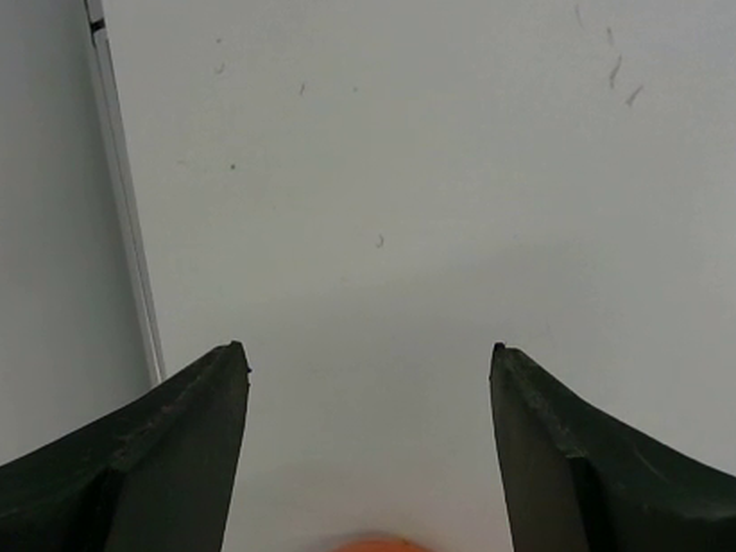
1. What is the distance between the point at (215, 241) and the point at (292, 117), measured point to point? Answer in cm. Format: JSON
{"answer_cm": 10.3}
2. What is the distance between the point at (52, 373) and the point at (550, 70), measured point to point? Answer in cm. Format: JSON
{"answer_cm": 43.4}
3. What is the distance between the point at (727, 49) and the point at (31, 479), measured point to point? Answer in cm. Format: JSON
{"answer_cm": 38.4}
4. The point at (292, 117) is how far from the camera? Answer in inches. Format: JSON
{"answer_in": 18.5}
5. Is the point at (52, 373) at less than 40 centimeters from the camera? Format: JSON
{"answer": false}
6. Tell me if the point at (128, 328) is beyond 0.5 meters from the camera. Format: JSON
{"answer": true}
